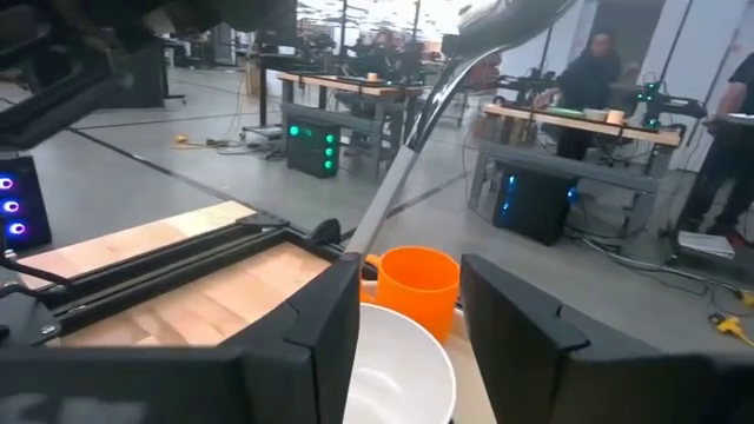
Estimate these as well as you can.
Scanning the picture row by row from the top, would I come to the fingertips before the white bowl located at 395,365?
Yes.
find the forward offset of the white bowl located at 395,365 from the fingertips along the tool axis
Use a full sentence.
Depth-wise, along the approach, the white bowl located at 395,365 lies in front of the fingers by 14.8 cm.
